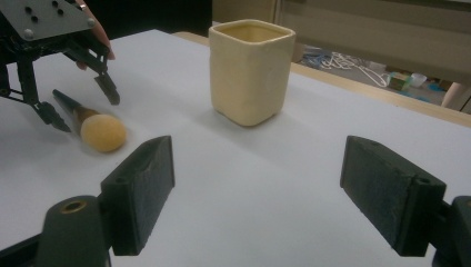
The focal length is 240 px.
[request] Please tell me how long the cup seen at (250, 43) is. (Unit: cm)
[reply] I'd say 13.8 centimetres.
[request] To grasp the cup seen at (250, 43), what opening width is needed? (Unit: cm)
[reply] The cup seen at (250, 43): about 9.6 centimetres.
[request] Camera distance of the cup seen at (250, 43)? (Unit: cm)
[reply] Approximately 24.3 centimetres.
